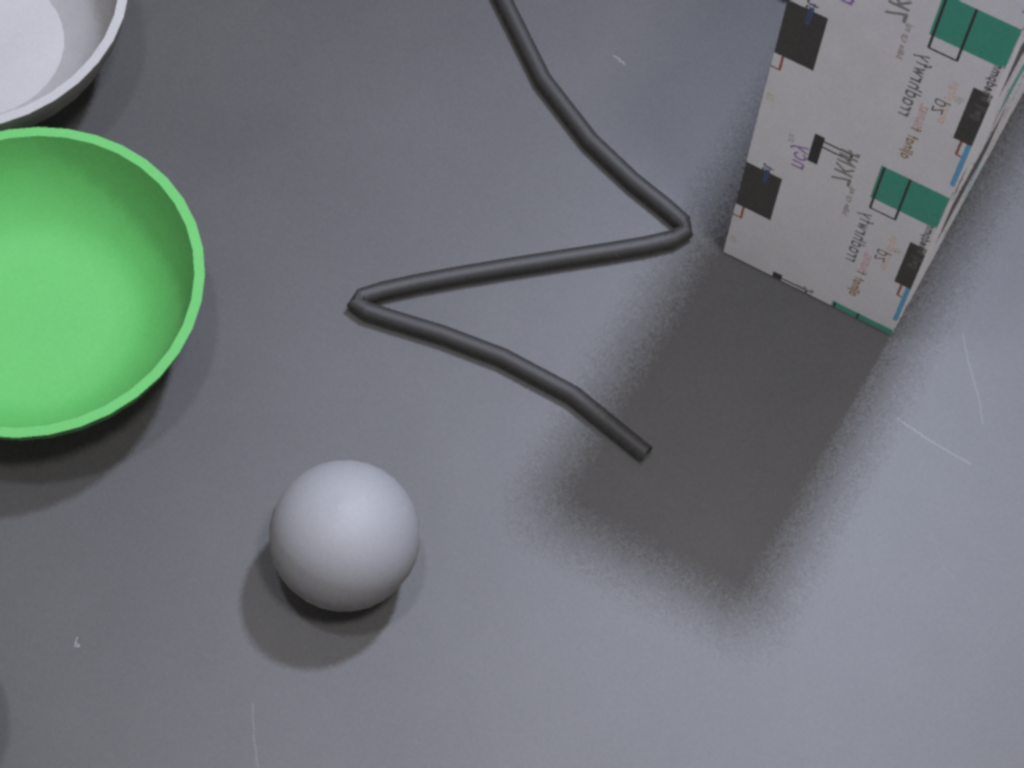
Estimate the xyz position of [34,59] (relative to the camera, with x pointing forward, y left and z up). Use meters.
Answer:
(0.708, 0.154, 0.105)

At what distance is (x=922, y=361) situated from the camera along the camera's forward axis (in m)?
0.68

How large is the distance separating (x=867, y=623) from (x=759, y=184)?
0.435 feet

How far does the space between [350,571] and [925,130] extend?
7.71 inches

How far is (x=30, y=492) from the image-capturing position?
0.65 m

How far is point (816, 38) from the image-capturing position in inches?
22.67

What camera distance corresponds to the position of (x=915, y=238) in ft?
2.06

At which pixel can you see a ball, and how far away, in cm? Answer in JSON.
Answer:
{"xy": [344, 535], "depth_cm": 60.2}

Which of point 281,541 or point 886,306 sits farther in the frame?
point 886,306

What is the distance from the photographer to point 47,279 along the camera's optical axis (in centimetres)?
67.4

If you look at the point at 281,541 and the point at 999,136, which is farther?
the point at 999,136

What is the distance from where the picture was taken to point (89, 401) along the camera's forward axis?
0.65m

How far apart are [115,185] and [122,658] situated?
0.15 meters

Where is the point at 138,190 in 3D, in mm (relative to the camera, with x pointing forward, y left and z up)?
(667, 113, 59)

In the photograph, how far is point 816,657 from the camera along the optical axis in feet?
2.08

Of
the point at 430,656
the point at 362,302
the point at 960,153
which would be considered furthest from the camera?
the point at 362,302

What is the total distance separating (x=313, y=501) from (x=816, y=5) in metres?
0.19

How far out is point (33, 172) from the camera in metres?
0.67
